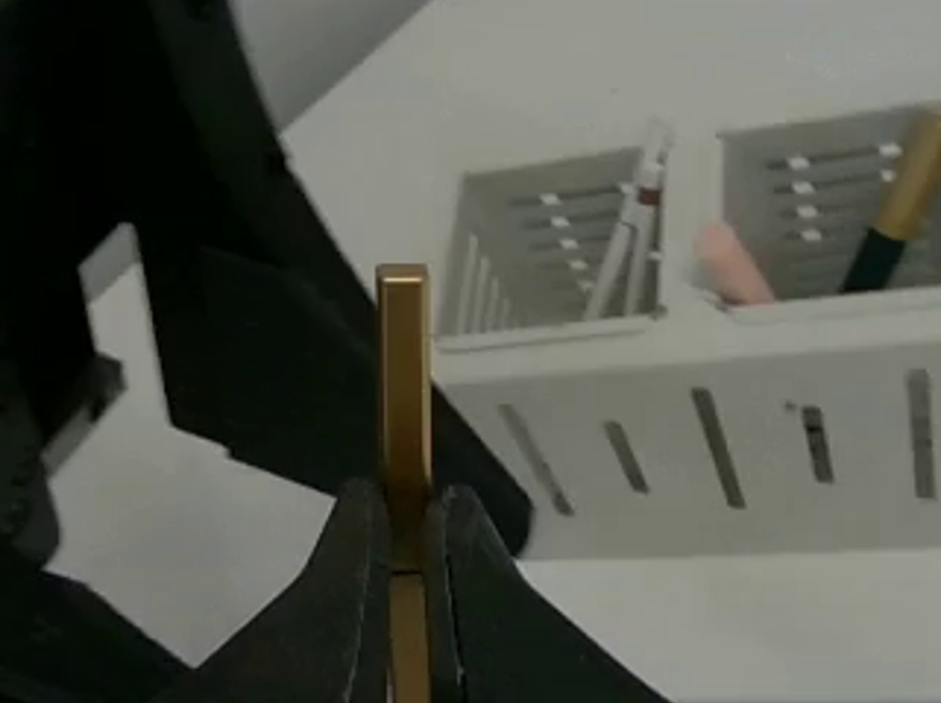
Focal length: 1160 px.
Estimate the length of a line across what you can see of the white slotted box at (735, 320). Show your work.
Real size ≈ 15.3 cm
Edge pixels: (729, 129), (744, 550)
Size in the image = sqrt((744 - 729)^2 + (550 - 129)^2) = 421 px
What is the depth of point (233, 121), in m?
0.19
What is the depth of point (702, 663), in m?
0.41
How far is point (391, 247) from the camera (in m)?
0.60
